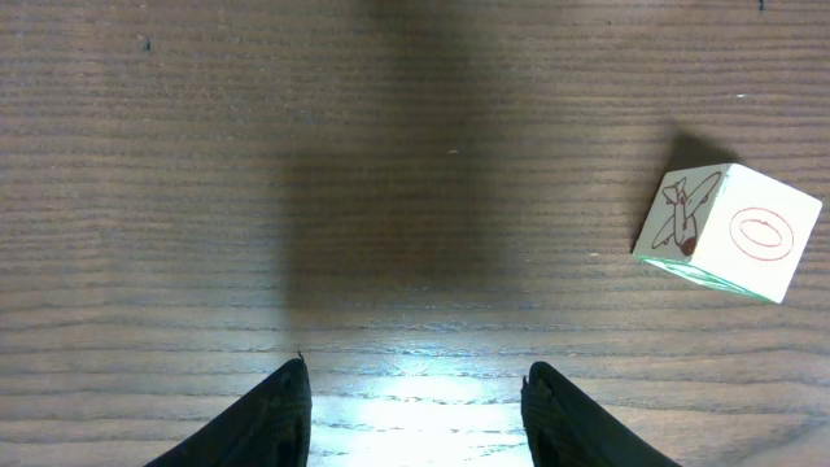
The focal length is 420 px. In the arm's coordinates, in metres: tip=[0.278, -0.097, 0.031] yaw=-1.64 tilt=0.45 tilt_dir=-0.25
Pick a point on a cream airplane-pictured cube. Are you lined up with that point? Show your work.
Cream airplane-pictured cube: pixel (730, 221)
Going straight down, the gripper lands at: (403, 337)
Gap right in the picture ~ 0.086 m
Gap up in the picture ~ 0.038 m
Picture right, in the arm's axes = (cos(yaw), sin(yaw)) = (cos(-1.64), sin(-1.64)) = (-0.069, -0.998)
Picture up, in the arm's axes = (-sin(yaw), cos(yaw)) = (0.998, -0.069)
Move = gap right * picture right + gap up * picture up = 0.086 * (-0.069, -0.998) + 0.038 * (0.998, -0.069) = (0.032, -0.088) m
Goal = tip + move = (0.278, -0.097) + (0.032, -0.088) = (0.310, -0.185) m
Length of the move = sqrt(0.032**2 + (-0.088)**2) = 0.094 m
Lined up (within 0.02 m)? 0.094 >= 0.02, so no
